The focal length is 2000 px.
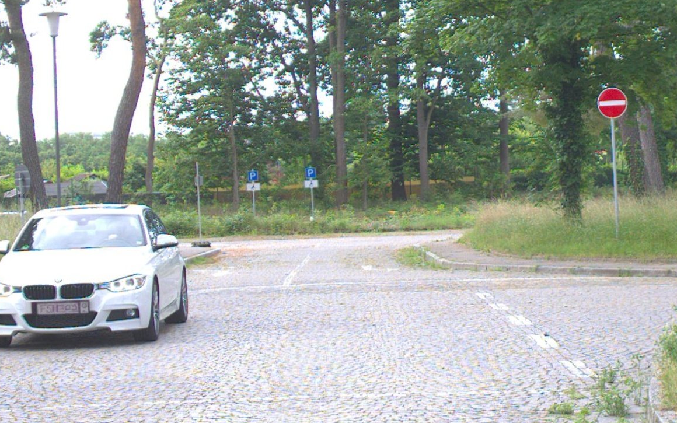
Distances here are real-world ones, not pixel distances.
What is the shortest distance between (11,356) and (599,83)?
2566 cm

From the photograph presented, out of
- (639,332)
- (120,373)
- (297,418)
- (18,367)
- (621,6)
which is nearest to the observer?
(297,418)

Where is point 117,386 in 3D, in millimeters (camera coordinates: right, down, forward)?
(-1809, 1424, 16419)

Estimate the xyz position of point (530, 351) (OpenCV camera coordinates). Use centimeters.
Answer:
(180, 130, 1864)

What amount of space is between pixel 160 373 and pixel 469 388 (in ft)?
10.7

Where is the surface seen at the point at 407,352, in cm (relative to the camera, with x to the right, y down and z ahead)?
(65, 131, 1872)

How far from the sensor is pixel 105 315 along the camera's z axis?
20766mm

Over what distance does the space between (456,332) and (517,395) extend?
6356 mm

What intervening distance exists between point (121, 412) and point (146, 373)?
302 cm

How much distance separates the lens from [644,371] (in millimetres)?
16576

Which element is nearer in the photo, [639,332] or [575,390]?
[575,390]

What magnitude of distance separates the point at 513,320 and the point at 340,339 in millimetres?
3351

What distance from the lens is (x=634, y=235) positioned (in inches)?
1534

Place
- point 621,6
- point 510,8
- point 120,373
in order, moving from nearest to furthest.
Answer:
1. point 120,373
2. point 621,6
3. point 510,8

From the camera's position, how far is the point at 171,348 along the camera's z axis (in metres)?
20.2

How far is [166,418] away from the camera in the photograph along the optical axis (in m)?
13.9

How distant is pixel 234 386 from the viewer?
52.1ft

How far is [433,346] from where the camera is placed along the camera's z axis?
19.3 meters

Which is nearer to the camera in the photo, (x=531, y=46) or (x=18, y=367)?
(x=18, y=367)

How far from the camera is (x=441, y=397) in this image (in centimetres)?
1471

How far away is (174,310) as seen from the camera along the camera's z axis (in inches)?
834

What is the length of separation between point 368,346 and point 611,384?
4.67 meters
